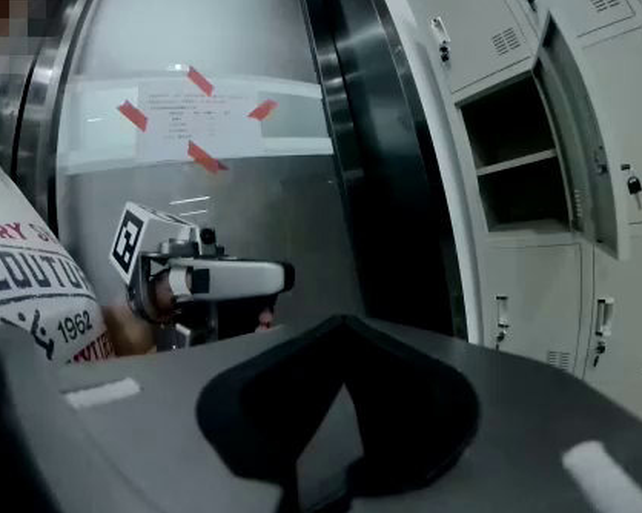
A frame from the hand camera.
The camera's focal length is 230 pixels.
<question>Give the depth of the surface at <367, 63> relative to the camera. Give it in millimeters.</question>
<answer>532 mm.</answer>
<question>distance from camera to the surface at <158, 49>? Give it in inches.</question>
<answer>15.1 in.</answer>
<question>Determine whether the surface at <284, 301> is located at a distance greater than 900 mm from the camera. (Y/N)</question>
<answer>N.</answer>
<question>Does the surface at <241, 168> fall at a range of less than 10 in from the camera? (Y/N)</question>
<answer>N.</answer>
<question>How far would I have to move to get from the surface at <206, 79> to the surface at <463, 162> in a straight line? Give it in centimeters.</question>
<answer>74.8 cm.</answer>
